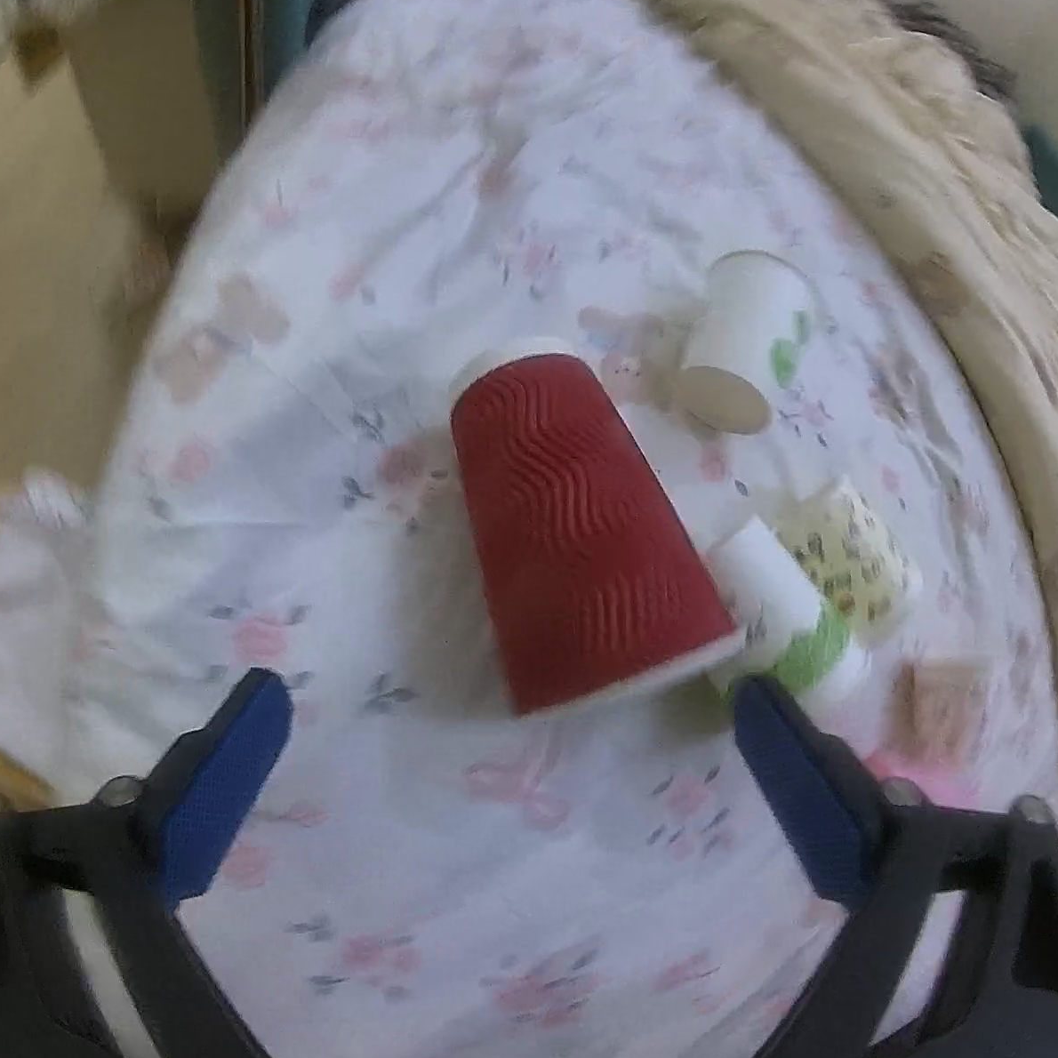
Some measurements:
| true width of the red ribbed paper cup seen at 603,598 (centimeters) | 6.5 |
